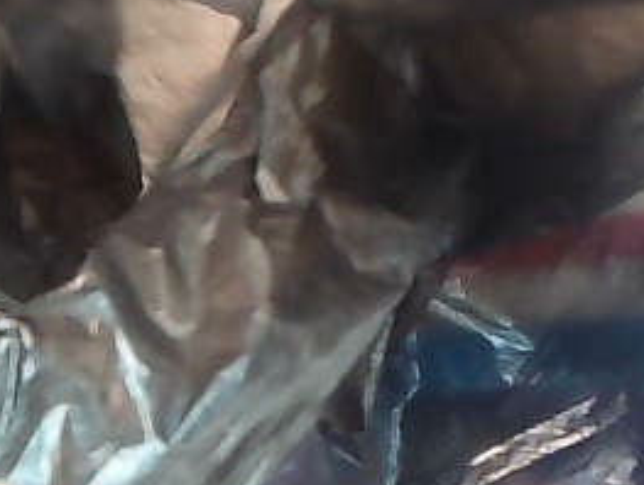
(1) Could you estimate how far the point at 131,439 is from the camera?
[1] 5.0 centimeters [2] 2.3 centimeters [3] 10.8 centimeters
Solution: 3
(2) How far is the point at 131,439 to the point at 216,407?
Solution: 1.0 centimeters.
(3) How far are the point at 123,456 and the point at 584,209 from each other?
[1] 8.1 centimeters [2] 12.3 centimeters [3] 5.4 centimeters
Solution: 1
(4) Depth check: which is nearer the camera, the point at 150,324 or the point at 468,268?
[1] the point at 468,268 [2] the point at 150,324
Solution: 2
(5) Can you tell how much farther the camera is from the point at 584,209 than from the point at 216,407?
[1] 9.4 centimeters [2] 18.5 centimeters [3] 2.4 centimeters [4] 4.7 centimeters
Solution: 4
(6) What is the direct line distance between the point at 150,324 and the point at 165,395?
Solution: 0.8 centimeters.
